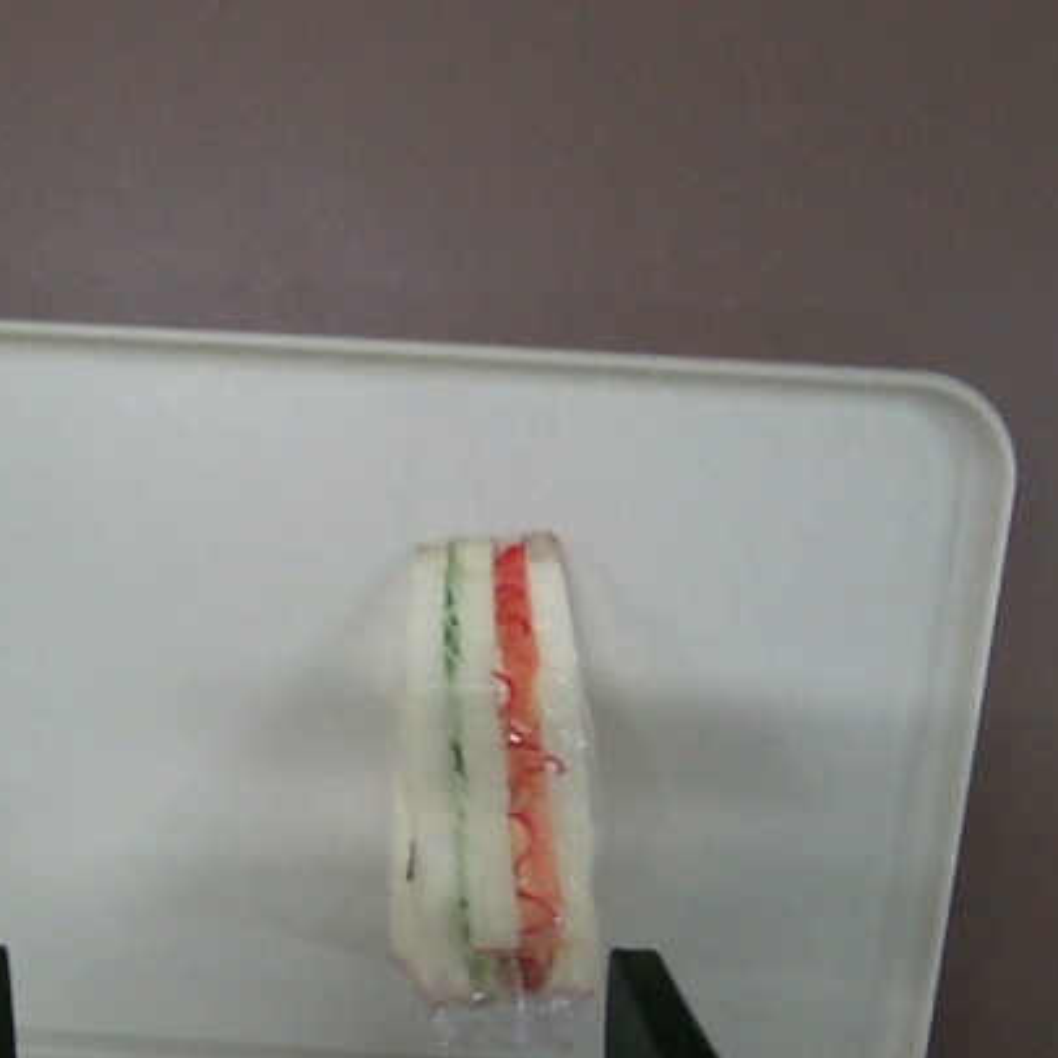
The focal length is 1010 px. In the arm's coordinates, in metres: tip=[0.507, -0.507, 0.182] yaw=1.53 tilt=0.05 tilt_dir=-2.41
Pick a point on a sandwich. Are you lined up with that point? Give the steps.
Sandwich: at (496, 772)
Spot straight below the gripper: (371, 724)
Offset right in the image ≈ 0.038 m
Offset up in the image ≈ -0.001 m
Image right, in the arm's axes = (cos(yaw), sin(yaw)) = (cos(1.53), sin(1.53)) = (0.041, 0.999)
Image up, in the arm's axes = (-sin(yaw), cos(yaw)) = (-0.999, 0.041)
Move = offset right × image right + offset up × image up = 0.038 × (0.041, 0.999) + (-0.001) × (-0.999, 0.041) = (0.003, 0.038) m
Goal = tip + move = (0.507, -0.507) + (0.003, 0.038) = (0.510, -0.469) m
Length of the move = √(0.003² + 0.038²) = 0.038 m
Lined up (within 0.02 m)? 0.038 ≥ 0.02, so no
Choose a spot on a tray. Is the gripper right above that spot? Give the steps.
Tray: at (76, 655)
Spot straight below the gripper: (371, 724)
Offset right in the image ≈ -0.099 m
Offset up in the image ≈ 0.024 m
Image right, in the arm's axes = (cos(yaw), sin(yaw)) = (cos(1.53), sin(1.53)) = (0.041, 0.999)
Image up, in the arm's axes = (-sin(yaw), cos(yaw)) = (-0.999, 0.041)
Move = offset right × image right + offset up × image up = -0.099 × (0.041, 0.999) + 0.024 × (-0.999, 0.041) = (-0.028, -0.098) m
Goal = tip + move = (0.507, -0.507) + (-0.028, -0.098) = (0.479, -0.605) m
Length of the move = √((-0.028)² + (-0.098)²) = 0.102 m
Lined up (within 0.02 m)? 0.102 ≥ 0.02, so no
